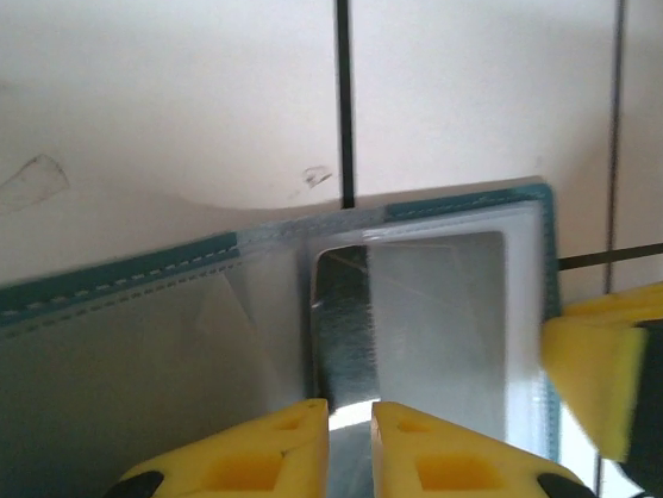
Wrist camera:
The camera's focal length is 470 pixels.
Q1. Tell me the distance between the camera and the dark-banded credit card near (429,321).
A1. 12 cm.

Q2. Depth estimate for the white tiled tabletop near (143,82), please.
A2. 9 cm.

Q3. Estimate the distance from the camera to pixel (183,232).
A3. 10 cm.

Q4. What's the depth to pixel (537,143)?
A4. 14 cm.

